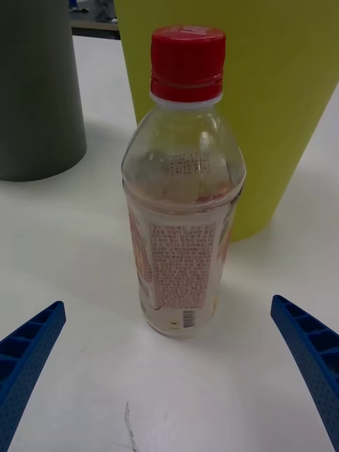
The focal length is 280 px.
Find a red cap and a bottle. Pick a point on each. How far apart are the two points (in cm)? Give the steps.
Red cap: at (181, 63), depth ≈ 10.5 cm
Bottle: at (183, 179), depth ≈ 12.7 cm
Offset across the image ≈ 4.1 cm
Depth offset = 12.7 - 10.5 = 2.2 cm
Straight-line distance = sqrt(offset across the image^2 + depth offset^2) = sqrt(4.1^2 + 2.2^2) = 4.7 cm
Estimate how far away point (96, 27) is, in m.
1.563
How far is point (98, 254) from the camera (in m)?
0.299
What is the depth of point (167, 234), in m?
0.148
